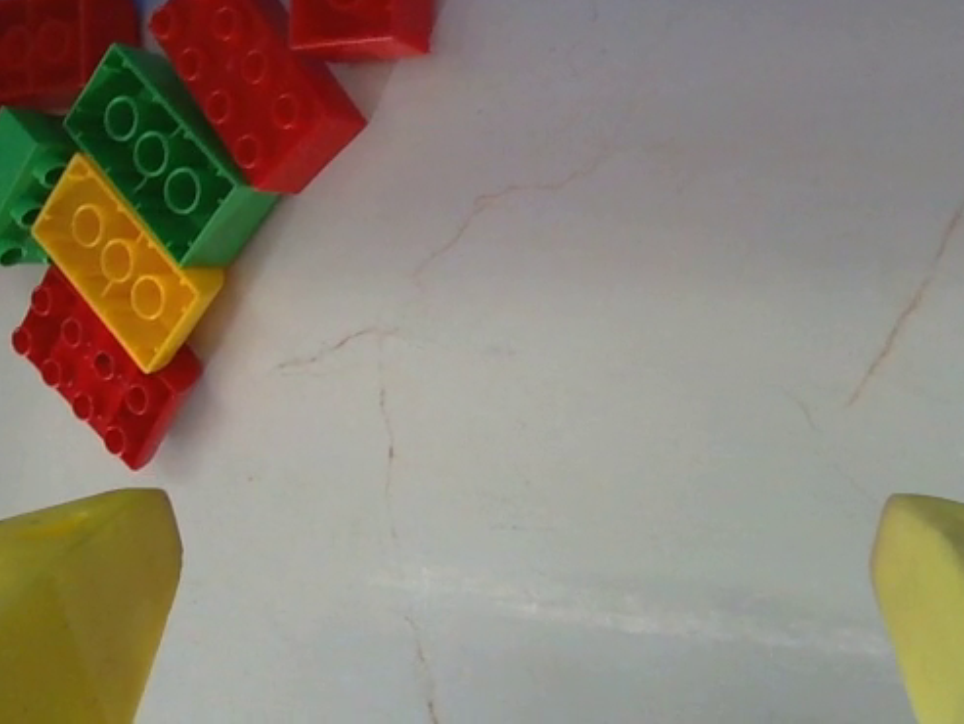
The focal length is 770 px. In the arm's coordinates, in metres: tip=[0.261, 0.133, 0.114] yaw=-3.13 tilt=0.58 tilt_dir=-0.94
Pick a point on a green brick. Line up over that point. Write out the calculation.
Green brick: pixel (135, 118)
Where the gripper would land: (671, 392)
Offset right in the image ≈ -0.151 m
Offset up in the image ≈ 0.072 m
Image right, in the arm's axes = (cos(yaw), sin(yaw)) = (cos(-3.13), sin(-3.13)) = (-1.000, -0.012)
Image up, in the arm's axes = (-sin(yaw), cos(yaw)) = (0.012, -1.000)
Move = offset right * image right + offset up * image up = -0.151 * (-1.000, -0.012) + 0.072 * (0.012, -1.000) = (0.152, -0.070) m
Goal = tip + move = (0.261, 0.133) + (0.152, -0.070) = (0.413, 0.063) m
Length of the move = sqrt(0.152^2 + (-0.070)^2) = 0.167 m
Lined up already (within 0.02 m)? 0.167 >= 0.02, so no
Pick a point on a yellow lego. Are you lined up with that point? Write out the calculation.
Yellow lego: pixel (149, 298)
Where the gripper would land: (671, 392)
Offset right in the image ≈ -0.149 m
Offset up in the image ≈ 0.020 m
Image right, in the arm's axes = (cos(yaw), sin(yaw)) = (cos(-3.13), sin(-3.13)) = (-1.000, -0.012)
Image up, in the arm's axes = (-sin(yaw), cos(yaw)) = (0.012, -1.000)
Move = offset right * image right + offset up * image up = -0.149 * (-1.000, -0.012) + 0.020 * (0.012, -1.000) = (0.149, -0.018) m
Goal = tip + move = (0.261, 0.133) + (0.149, -0.018) = (0.410, 0.115) m
Length of the move = sqrt(0.149^2 + (-0.018)^2) = 0.150 m
Lined up (within 0.02 m)? 0.150 >= 0.02, so no
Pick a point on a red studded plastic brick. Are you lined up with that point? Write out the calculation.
Red studded plastic brick: pixel (282, 116)
Where the gripper would land: (671, 392)
Offset right in the image ≈ -0.100 m
Offset up in the image ≈ 0.070 m
Image right, in the arm's axes = (cos(yaw), sin(yaw)) = (cos(-3.13), sin(-3.13)) = (-1.000, -0.012)
Image up, in the arm's axes = (-sin(yaw), cos(yaw)) = (0.012, -1.000)
Move = offset right * image right + offset up * image up = -0.100 * (-1.000, -0.012) + 0.070 * (0.012, -1.000) = (0.101, -0.069) m
Goal = tip + move = (0.261, 0.133) + (0.101, -0.069) = (0.362, 0.064) m
Length of the move = sqrt(0.101^2 + (-0.069)^2) = 0.122 m
Lined up (within 0.02 m)? 0.122 >= 0.02, so no
